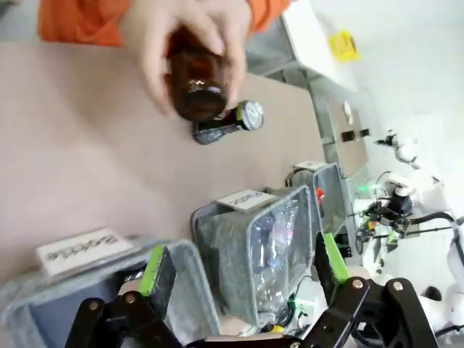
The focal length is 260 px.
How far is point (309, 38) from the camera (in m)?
1.254
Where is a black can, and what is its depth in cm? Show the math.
Location: (228, 122)
Edges: (193, 132), (263, 111)
Apparent size = √((263 − 193)² + (132 − 111)²) = 73 px
Real size ≈ 13.6 cm
Distance = focal length × real size / apparent size = 260 × 13.6 / 73 = 48.4 cm
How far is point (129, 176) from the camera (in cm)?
37.9
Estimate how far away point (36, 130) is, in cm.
27.3
